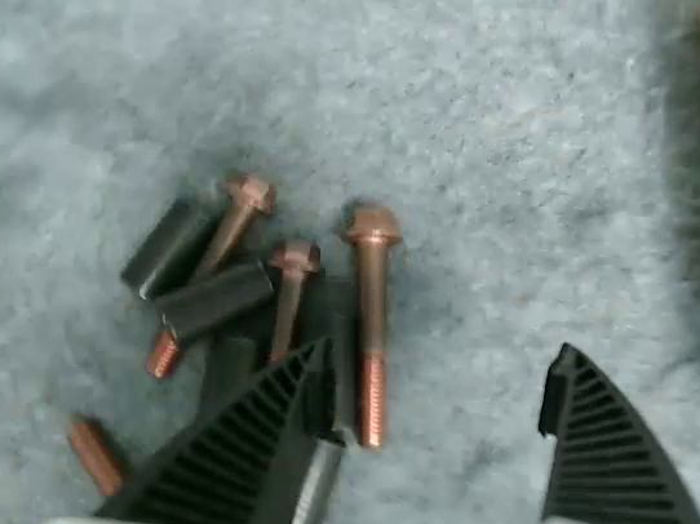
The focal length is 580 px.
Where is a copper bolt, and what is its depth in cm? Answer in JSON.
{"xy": [375, 229], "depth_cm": 18.0}
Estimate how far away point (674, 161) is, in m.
0.187
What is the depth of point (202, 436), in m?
0.092
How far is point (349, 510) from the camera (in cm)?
17.2
